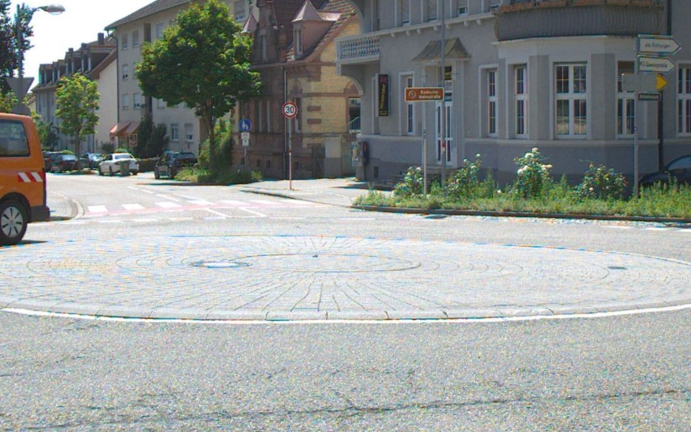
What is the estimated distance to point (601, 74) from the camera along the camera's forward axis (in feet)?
103

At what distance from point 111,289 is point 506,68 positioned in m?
24.5

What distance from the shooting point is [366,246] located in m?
16.2

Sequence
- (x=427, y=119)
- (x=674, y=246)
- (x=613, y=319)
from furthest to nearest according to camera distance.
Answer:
(x=427, y=119)
(x=674, y=246)
(x=613, y=319)

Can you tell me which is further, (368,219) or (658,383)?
(368,219)

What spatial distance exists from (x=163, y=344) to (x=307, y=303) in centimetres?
181

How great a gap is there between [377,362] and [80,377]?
74.8 inches

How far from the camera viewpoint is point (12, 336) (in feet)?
26.2

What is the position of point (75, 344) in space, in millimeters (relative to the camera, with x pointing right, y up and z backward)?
(-1939, -876, -7750)

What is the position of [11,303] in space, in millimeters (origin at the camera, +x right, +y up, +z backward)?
(-2921, -731, -9427)

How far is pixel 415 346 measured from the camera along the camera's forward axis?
750cm

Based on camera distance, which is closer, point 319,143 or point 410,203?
point 410,203

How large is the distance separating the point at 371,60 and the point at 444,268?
30580 mm

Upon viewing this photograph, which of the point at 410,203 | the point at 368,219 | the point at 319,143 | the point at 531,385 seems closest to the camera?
the point at 531,385

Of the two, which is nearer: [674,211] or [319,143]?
[674,211]

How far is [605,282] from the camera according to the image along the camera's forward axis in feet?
38.0

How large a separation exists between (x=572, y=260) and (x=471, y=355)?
7.17m

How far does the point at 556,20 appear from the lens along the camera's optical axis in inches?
1242

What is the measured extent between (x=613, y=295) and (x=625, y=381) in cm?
365

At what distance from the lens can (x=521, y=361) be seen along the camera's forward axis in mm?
7179

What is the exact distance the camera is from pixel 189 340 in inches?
310

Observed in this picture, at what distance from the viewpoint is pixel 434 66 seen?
38583 millimetres

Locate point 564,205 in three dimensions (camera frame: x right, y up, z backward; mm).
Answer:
(4846, 224, -23744)
